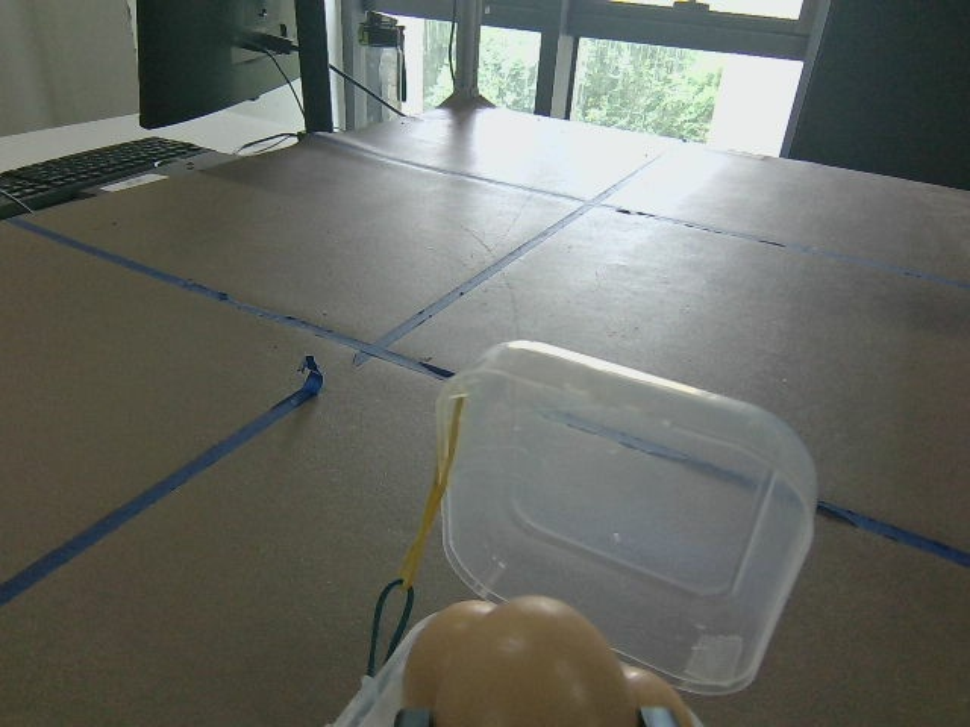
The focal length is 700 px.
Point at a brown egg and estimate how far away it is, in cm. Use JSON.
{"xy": [534, 665], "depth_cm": 14.2}
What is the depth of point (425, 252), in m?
0.625
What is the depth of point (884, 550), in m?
0.334
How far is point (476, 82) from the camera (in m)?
1.212
